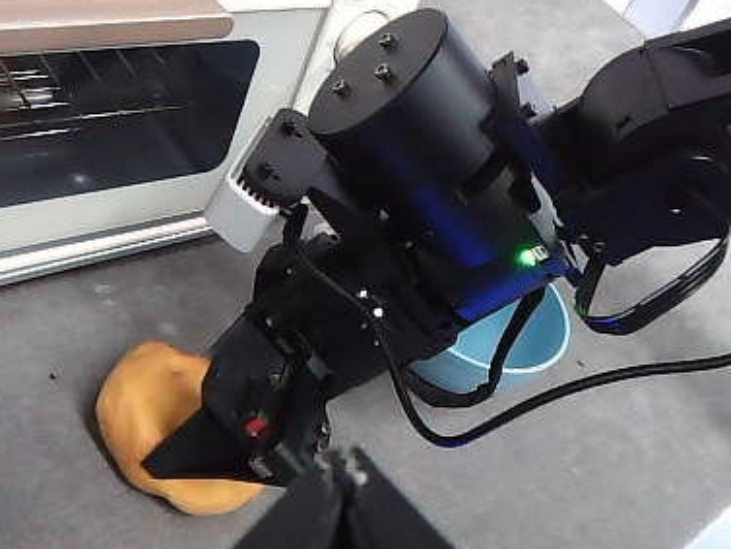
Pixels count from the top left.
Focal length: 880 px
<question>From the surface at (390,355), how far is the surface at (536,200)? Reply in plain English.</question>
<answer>Roughly 8.6 cm in a straight line.</answer>
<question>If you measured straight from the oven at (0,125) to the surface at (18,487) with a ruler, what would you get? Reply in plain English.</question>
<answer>About 16.5 cm.</answer>
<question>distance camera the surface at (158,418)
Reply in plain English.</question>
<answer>Around 39.7 cm.</answer>
